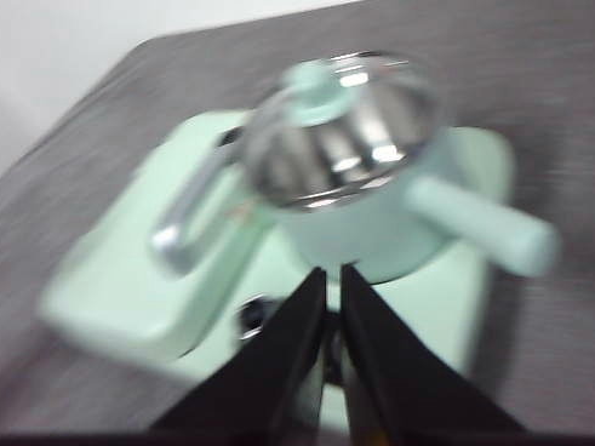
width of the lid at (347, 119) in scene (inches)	6
